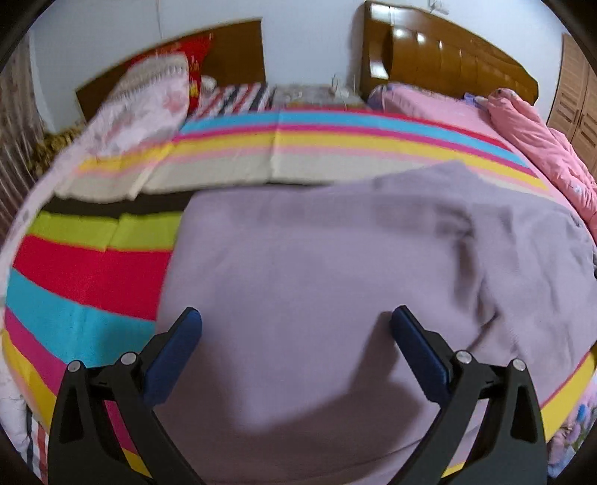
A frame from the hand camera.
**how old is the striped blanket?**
can't tell from the photo

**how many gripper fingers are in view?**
two fingers

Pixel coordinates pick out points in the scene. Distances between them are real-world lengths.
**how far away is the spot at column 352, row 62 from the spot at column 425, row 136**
120.8 centimeters

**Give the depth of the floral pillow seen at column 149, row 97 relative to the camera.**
70.2 centimeters

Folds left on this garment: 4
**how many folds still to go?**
4 folds

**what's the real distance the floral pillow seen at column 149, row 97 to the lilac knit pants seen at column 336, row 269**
111.1 centimeters

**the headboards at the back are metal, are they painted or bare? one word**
Wooden

